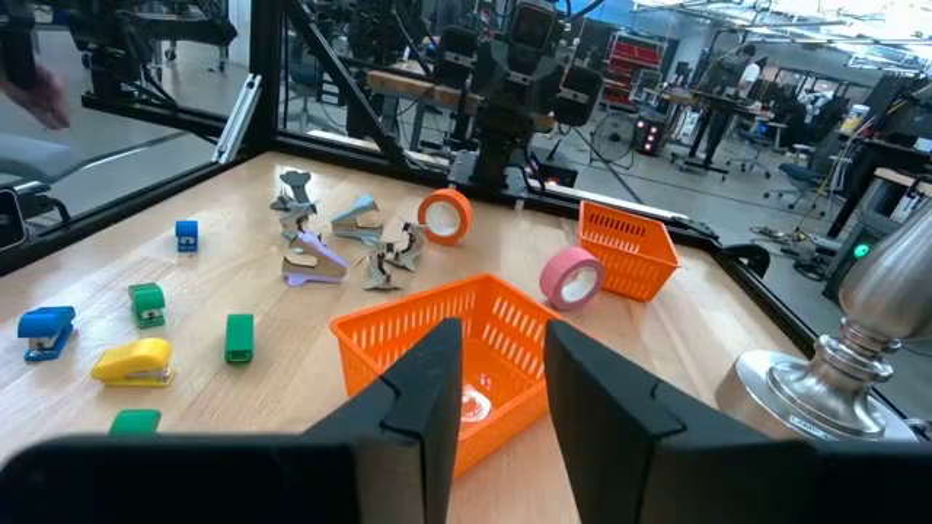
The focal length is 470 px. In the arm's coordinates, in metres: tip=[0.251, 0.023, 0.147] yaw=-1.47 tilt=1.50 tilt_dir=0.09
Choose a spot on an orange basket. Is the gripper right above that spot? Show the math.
Orange basket: pixel (629, 262)
Where the gripper would land: below the picture
Error right in the picture: about 0.197 m
Error up in the picture: about 0.381 m
Picture right, in the arm's axes = (cos(yaw), sin(yaw)) = (cos(-1.47), sin(-1.47)) = (0.101, -0.995)
Picture up, in the arm's axes = (-sin(yaw), cos(yaw)) = (0.995, 0.101)
Move = error right * picture right + error up * picture up = 0.197 * (0.101, -0.995) + 0.381 * (0.995, 0.101) = (0.399, -0.158) m
New position = tip + move = (0.251, 0.023) + (0.399, -0.158) = (0.650, -0.135) m
Distance to move = sqrt(0.399^2 + (-0.158)^2) = 0.429 m
Lined up (within 0.02 m)? 0.429 >= 0.02, so no
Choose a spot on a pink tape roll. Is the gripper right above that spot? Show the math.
Pink tape roll: pixel (574, 270)
Where the gripper would land: below the picture
Error right in the picture: about 0.117 m
Error up in the picture: about 0.315 m
Picture right, in the arm's axes = (cos(yaw), sin(yaw)) = (cos(-1.47), sin(-1.47)) = (0.101, -0.995)
Picture up, in the arm's axes = (-sin(yaw), cos(yaw)) = (0.995, 0.101)
Move = error right * picture right + error up * picture up = 0.117 * (0.101, -0.995) + 0.315 * (0.995, 0.101) = (0.325, -0.085) m
New position = tip + move = (0.251, 0.023) + (0.325, -0.085) = (0.576, -0.062) m
Distance to move = sqrt(0.325^2 + (-0.085)^2) = 0.336 m
Lined up (within 0.02 m)? 0.336 >= 0.02, so no
